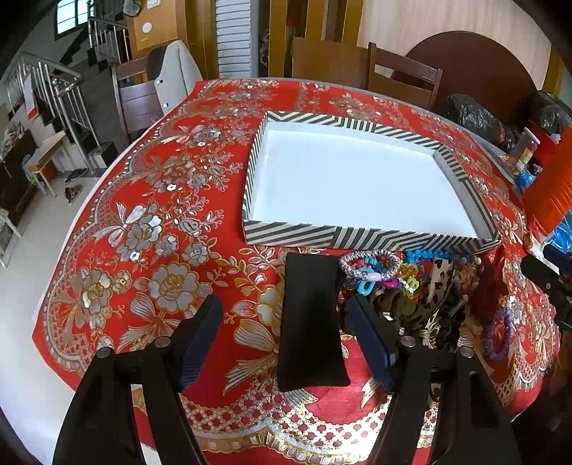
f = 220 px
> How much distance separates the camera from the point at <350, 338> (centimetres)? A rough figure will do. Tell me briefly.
Looks like 16 cm.
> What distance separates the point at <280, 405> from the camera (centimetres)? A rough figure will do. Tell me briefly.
Approximately 13 cm.
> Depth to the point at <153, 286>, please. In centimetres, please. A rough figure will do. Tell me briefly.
18 cm, roughly.
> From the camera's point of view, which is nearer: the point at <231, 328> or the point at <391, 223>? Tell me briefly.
The point at <231, 328> is closer.
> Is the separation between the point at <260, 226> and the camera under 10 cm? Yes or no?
No
